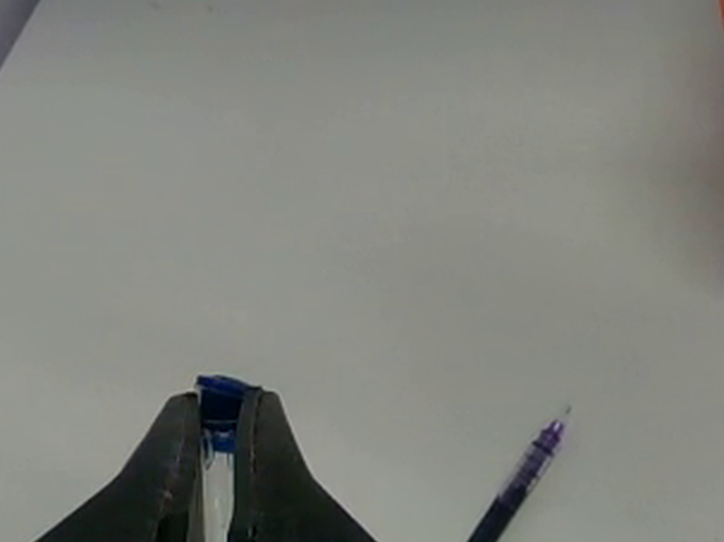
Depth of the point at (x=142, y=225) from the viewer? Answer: about 54.0 centimeters
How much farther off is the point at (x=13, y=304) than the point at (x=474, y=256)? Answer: about 11.8 centimeters
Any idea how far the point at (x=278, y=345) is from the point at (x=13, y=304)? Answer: about 19.6 centimeters
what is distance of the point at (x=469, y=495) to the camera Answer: about 38.3 centimeters
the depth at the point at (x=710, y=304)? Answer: about 38.3 centimeters
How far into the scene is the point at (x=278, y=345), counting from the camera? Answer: about 45.8 centimeters
